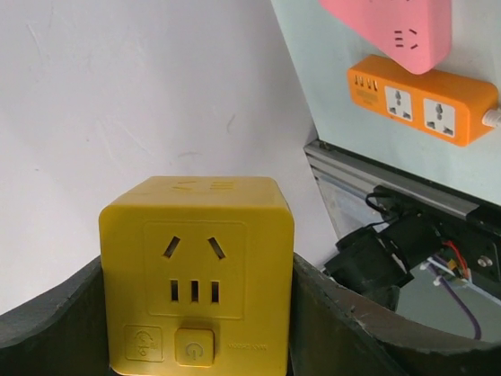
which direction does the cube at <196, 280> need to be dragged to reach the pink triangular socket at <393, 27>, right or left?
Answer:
right
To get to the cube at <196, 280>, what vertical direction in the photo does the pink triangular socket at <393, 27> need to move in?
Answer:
down
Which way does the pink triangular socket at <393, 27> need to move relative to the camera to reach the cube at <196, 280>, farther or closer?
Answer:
closer
